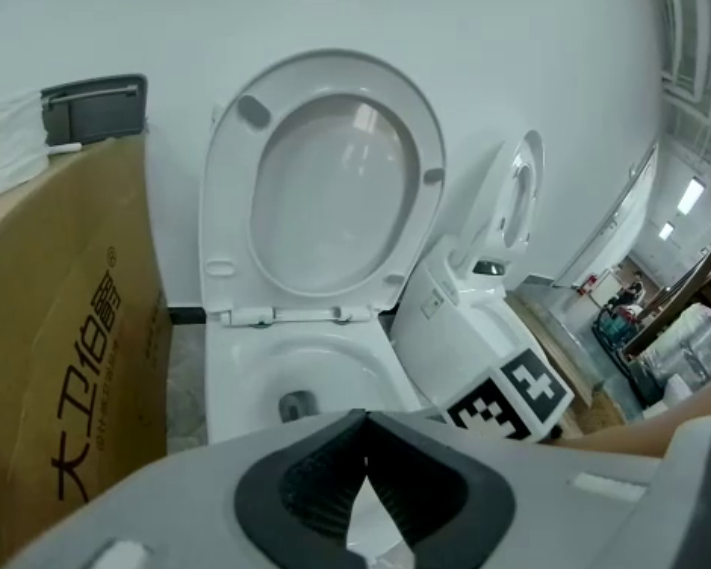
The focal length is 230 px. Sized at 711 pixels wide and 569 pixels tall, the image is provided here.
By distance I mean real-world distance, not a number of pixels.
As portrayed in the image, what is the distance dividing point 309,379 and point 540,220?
4.977 ft

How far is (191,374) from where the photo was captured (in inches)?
23.43

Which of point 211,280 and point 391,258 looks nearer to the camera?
point 211,280

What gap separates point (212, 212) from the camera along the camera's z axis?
24.4cm

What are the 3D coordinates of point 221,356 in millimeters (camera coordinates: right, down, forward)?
(-216, 112, 326)

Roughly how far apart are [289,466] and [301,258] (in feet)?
1.037

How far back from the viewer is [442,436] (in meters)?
0.074

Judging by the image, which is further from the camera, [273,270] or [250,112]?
[273,270]

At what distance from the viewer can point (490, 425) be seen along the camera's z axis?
0.437ft

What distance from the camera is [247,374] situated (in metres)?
0.349

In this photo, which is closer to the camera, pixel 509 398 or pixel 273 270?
pixel 509 398

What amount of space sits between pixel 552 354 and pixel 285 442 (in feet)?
5.655

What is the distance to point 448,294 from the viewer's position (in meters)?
0.718

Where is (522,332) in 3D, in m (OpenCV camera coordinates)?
(0.675, 0.185, 0.782)

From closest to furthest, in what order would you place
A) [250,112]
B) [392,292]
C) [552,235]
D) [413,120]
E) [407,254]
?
[250,112] → [413,120] → [407,254] → [392,292] → [552,235]

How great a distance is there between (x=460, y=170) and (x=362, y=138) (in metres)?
0.575

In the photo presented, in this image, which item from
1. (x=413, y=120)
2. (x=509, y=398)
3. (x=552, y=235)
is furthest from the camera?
(x=552, y=235)

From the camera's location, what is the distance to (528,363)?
0.146 m

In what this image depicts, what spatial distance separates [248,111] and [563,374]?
1.789 meters

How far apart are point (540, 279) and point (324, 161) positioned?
7.736 feet

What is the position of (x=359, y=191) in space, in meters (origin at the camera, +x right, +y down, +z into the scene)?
(0.005, -0.136, 0.321)

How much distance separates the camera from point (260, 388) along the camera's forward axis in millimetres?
397

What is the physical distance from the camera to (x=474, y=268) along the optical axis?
27.90 inches
